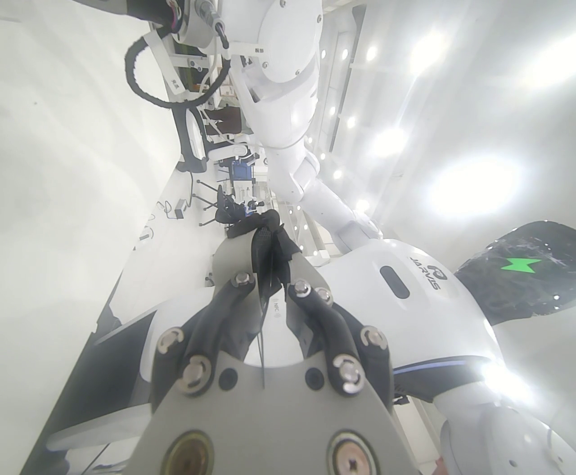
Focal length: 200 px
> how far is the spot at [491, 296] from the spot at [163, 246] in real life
227 cm
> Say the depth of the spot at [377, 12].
430 cm
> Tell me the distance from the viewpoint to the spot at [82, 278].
26 cm
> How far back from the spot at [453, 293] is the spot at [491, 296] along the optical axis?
7 cm
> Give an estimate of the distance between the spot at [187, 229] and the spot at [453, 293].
283 cm
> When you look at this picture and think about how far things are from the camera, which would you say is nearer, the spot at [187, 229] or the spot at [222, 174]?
the spot at [187, 229]
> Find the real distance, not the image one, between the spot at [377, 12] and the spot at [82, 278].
674 cm
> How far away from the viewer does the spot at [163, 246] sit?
203 cm
